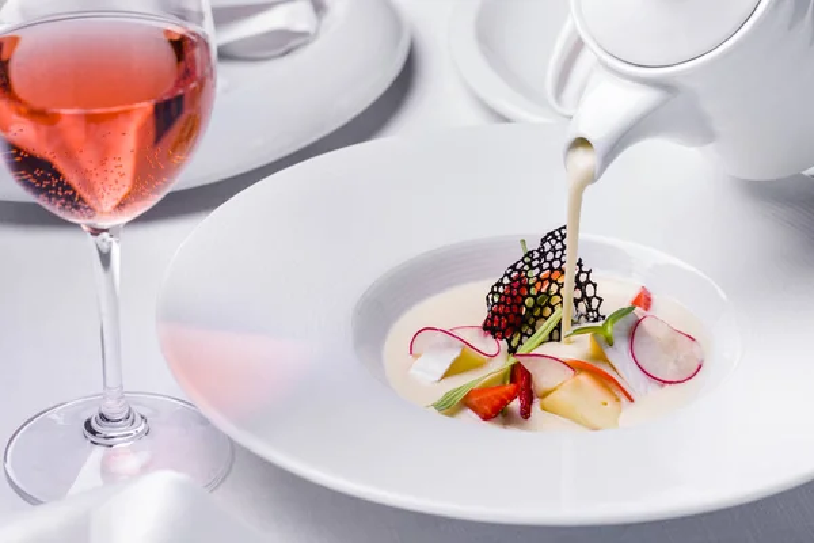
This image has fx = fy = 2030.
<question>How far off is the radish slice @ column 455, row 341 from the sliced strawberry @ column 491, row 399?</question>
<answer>They're about 5.4 cm apart.</answer>
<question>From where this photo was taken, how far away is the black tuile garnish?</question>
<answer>71.9 cm, roughly.</answer>
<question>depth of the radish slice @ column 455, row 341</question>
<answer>It's about 70.6 cm away.</answer>
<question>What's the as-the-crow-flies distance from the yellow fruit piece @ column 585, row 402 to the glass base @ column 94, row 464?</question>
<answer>Around 16.1 cm.</answer>
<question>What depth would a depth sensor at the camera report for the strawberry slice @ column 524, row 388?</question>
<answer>It's about 66.0 cm away.</answer>
